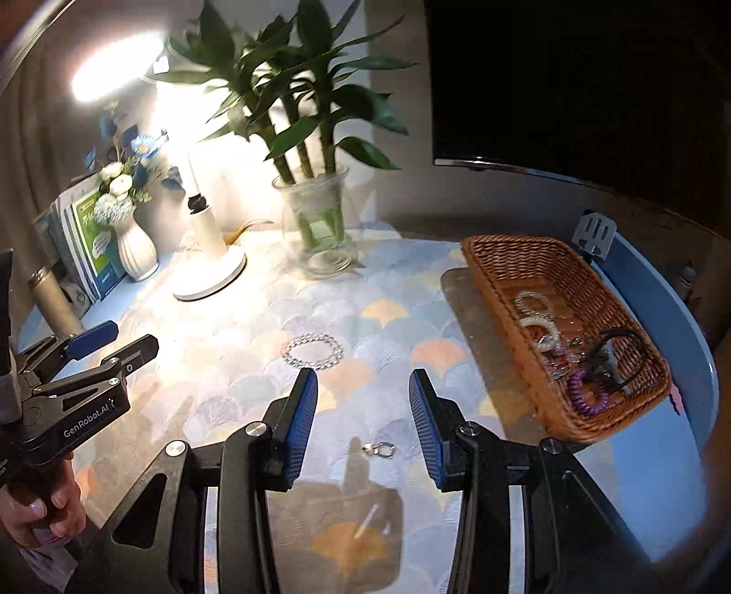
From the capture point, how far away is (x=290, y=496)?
0.19m

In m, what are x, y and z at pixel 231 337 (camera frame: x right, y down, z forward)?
(-0.179, 0.045, 0.346)

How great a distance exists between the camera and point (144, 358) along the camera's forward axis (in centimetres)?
15.2

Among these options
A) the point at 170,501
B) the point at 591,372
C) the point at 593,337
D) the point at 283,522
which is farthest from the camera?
the point at 593,337

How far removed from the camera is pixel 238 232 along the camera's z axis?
53.9 cm

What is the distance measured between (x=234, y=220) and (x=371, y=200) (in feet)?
0.98

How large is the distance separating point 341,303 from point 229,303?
182 mm

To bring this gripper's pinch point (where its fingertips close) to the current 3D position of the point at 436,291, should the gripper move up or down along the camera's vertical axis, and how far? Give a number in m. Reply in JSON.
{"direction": "up", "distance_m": 0.054}

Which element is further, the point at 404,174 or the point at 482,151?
the point at 404,174

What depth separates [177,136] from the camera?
327mm

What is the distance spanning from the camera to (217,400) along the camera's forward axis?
0.27 m

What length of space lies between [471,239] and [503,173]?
0.639 feet

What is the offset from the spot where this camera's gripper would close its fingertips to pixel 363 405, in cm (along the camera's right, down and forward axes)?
(-0.2, 6.1, 13.0)

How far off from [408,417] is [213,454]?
20.8 cm

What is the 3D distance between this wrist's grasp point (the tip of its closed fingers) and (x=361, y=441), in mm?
133

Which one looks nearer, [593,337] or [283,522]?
[283,522]

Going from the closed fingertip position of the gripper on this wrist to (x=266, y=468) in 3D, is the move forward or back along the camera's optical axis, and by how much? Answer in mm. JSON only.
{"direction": "back", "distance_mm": 69}

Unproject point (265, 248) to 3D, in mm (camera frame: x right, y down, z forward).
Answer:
(-194, -108, 518)

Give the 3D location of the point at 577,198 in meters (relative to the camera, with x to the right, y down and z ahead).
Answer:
(0.420, -0.207, 0.406)

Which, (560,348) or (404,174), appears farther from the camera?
(404,174)

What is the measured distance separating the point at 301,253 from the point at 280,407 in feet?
1.35

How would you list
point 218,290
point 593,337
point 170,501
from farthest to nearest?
1. point 218,290
2. point 593,337
3. point 170,501

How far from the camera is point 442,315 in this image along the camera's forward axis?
1.132 ft

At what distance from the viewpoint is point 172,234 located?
56.0 centimetres

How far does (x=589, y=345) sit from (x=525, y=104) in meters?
0.32

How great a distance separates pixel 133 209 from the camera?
1.441ft

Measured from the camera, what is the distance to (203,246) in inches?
18.28
